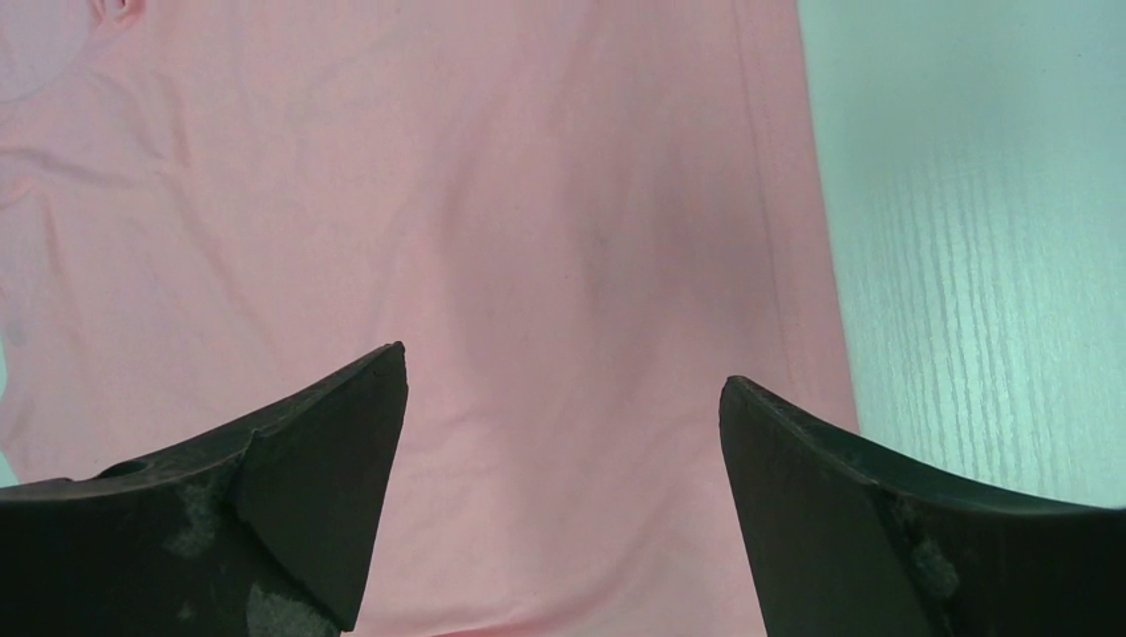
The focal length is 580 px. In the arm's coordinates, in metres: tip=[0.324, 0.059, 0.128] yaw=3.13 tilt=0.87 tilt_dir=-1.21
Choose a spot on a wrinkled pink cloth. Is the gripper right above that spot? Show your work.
Wrinkled pink cloth: at (494, 182)
Spot straight below the gripper: (660, 339)
Error right in the image ≈ -0.082 m
Error up in the image ≈ 0.072 m
Image right, in the arm's axes = (cos(yaw), sin(yaw)) = (cos(3.13), sin(3.13)) = (-1.000, 0.012)
Image up, in the arm's axes = (-sin(yaw), cos(yaw)) = (-0.012, -1.000)
Move = error right × image right + error up × image up = -0.082 × (-1.000, 0.012) + 0.072 × (-0.012, -1.000) = (0.081, -0.073) m
New position = tip + move = (0.324, 0.059) + (0.081, -0.073) = (0.405, -0.014) m
Distance to move = √(0.081² + (-0.073)²) = 0.109 m
Lined up (within 0.02 m)? 0.109 ≥ 0.02, so no
